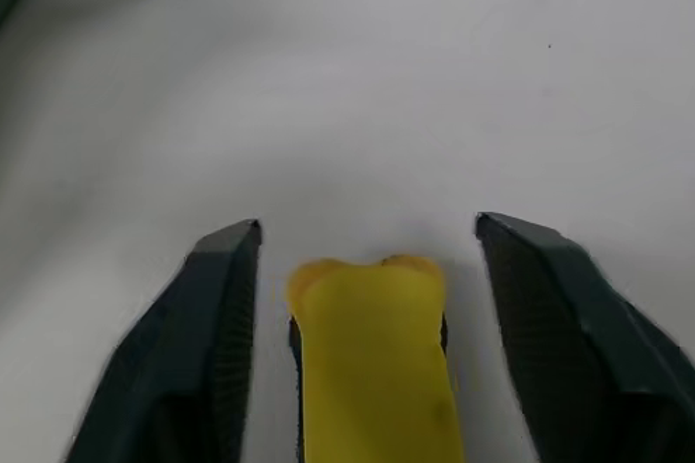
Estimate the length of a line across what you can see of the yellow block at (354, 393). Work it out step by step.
Actual size ≈ 2.8 cm
Endpoints: (302, 397), (449, 387)
Apparent size = √((449 - 302)² + (397 - 387)²) = 147 px
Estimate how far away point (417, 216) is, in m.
0.146
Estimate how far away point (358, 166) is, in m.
0.156
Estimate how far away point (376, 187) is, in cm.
15.2
